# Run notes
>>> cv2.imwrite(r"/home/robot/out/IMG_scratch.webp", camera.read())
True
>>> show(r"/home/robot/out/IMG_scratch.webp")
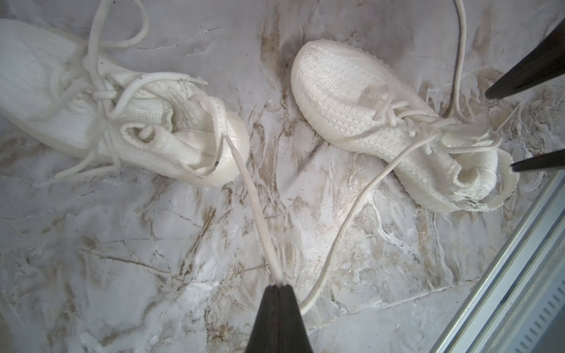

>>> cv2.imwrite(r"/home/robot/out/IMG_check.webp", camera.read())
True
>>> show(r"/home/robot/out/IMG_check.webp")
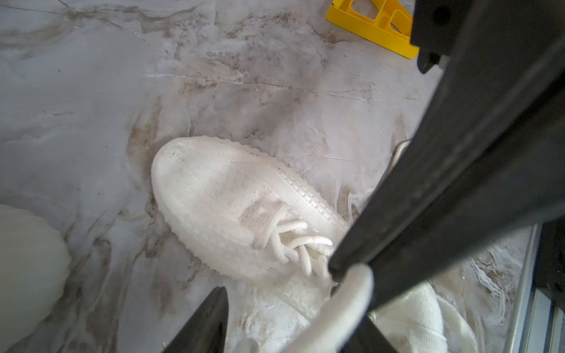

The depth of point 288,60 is 21.8 cm.
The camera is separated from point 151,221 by 14.9 cm.
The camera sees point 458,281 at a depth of 20.5 cm.
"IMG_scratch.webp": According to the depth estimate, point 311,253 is 23.1 cm from the camera.
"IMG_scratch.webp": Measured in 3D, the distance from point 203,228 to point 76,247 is 12.4 cm.
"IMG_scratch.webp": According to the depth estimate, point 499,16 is 24.4 cm from the camera.
